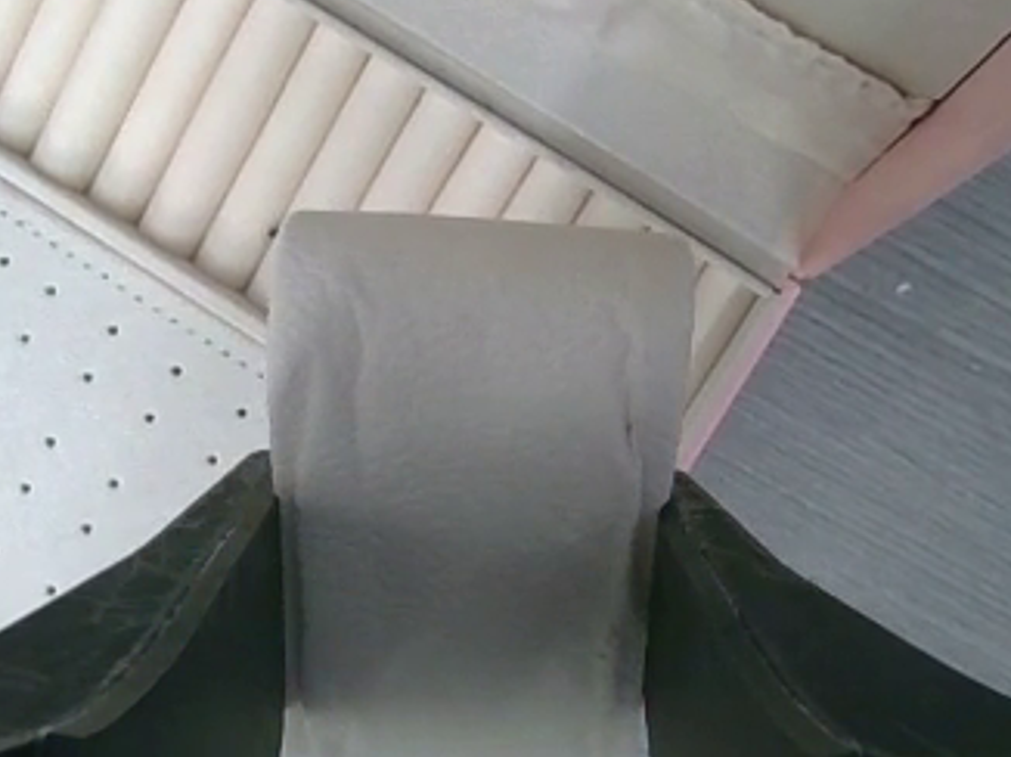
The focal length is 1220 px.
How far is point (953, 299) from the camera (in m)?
0.297
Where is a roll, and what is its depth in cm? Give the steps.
Pixel: (274, 35)
Endpoints: (161, 246), (289, 5)
Span in pixels = √((289 - 161)² + (246 - 5)²) = 273 px
True span ≈ 5.6 cm
Depth = focal length · true span / span in pixels = 1220 · 5.6 / 273 = 25.0 cm
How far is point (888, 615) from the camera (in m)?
0.307
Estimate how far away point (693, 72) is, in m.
0.232
